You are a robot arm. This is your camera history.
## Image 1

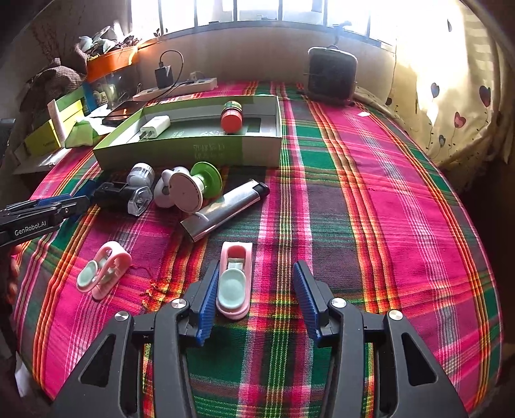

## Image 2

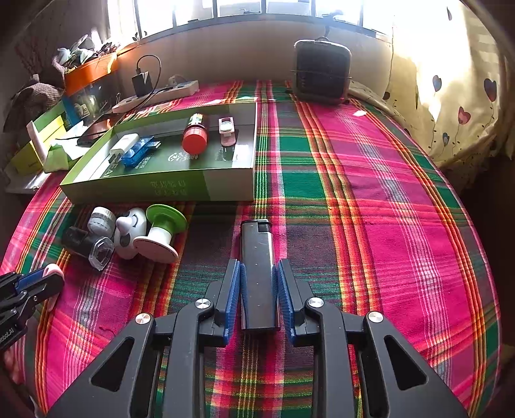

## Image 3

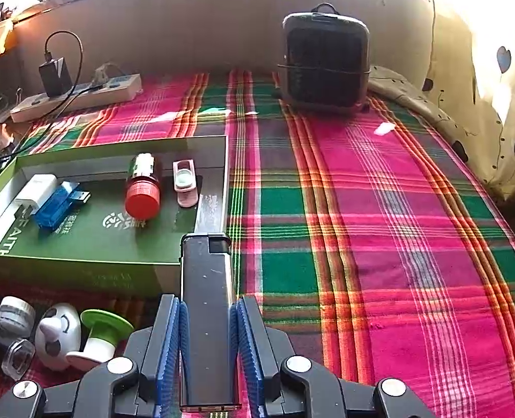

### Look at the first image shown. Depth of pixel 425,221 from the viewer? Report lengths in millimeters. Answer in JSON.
{"value_mm": 152}

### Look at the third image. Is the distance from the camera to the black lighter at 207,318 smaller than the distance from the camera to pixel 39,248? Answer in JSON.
{"value": true}

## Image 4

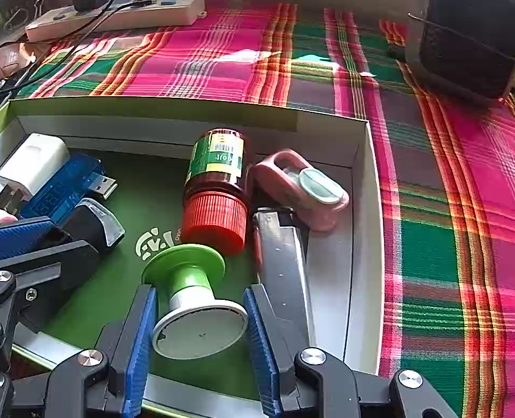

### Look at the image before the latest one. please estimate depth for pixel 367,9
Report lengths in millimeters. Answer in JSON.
{"value_mm": 477}

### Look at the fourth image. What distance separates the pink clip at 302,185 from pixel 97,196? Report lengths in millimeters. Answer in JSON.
{"value_mm": 107}

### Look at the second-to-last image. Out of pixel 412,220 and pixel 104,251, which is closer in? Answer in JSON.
{"value": "pixel 104,251"}

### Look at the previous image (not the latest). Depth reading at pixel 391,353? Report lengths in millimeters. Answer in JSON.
{"value_mm": 164}

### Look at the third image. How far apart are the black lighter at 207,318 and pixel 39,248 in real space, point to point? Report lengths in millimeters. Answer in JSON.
{"value_mm": 194}

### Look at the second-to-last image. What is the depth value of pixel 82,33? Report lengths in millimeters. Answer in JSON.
{"value_mm": 516}

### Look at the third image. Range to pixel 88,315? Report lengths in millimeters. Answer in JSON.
{"value_mm": 148}

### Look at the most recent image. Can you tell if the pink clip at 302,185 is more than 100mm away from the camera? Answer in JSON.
{"value": true}

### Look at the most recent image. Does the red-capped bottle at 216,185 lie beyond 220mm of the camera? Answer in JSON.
{"value": false}

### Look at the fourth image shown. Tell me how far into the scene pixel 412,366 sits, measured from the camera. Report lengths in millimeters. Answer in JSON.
{"value_mm": 122}

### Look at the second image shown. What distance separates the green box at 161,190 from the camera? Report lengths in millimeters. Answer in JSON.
{"value_mm": 157}

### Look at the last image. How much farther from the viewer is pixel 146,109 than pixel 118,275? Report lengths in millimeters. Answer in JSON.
{"value_mm": 35}

